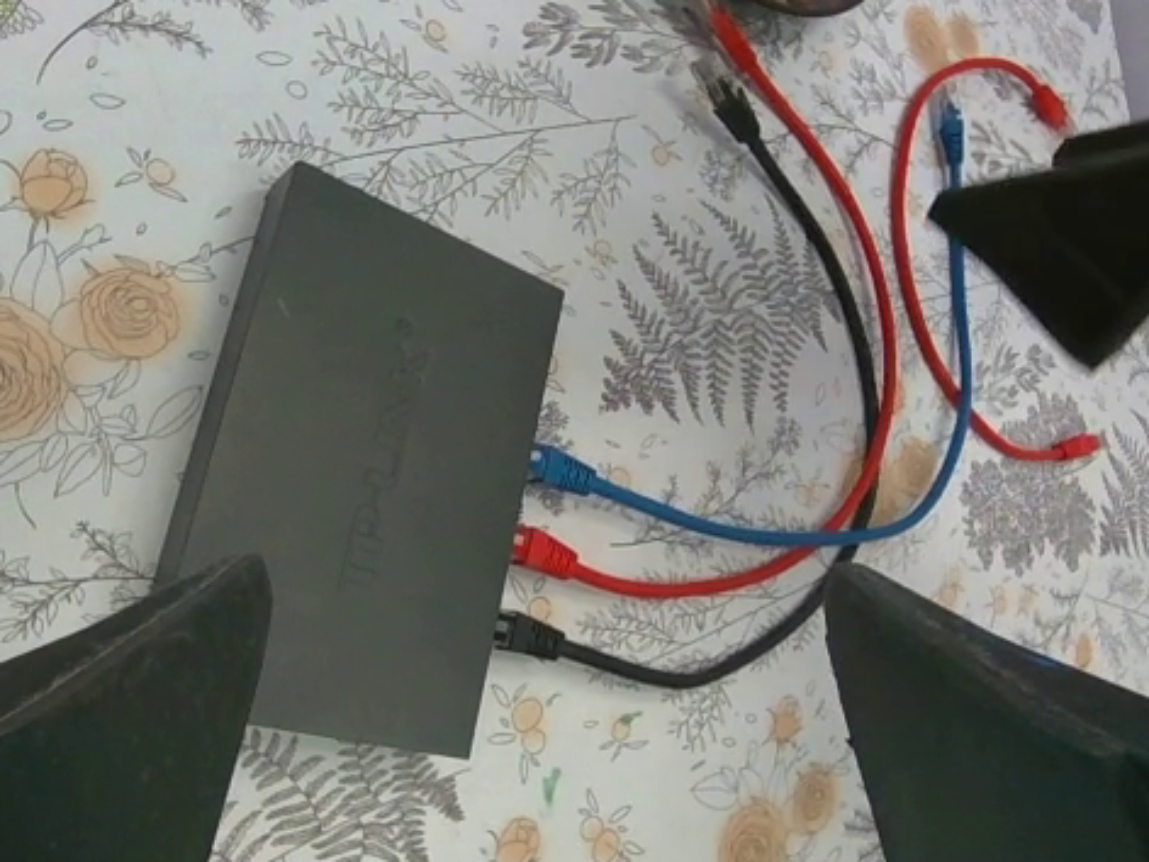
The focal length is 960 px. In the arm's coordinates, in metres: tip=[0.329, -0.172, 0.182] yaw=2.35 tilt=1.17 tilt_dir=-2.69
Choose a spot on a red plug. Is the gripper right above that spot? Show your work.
Red plug: at (536, 551)
Spot straight below the gripper: (219, 609)
Gap right in the picture: about 0.100 m
Gap up in the picture: about 0.021 m
Picture right, in the arm's axes = (cos(yaw), sin(yaw)) = (cos(2.35), sin(2.35)) = (-0.703, 0.711)
Picture up, in the arm's axes = (-sin(yaw), cos(yaw)) = (-0.711, -0.703)
Move = gap right * picture right + gap up * picture up = 0.100 * (-0.703, 0.711) + 0.021 * (-0.711, -0.703) = (-0.085, 0.056) m
Target = tip + move = (0.329, -0.172) + (-0.085, 0.056) = (0.244, -0.116) m
Length of the move = sqrt((-0.085)^2 + 0.056^2) = 0.102 m
Lined up (within 0.02 m)? 0.102 >= 0.02, so no
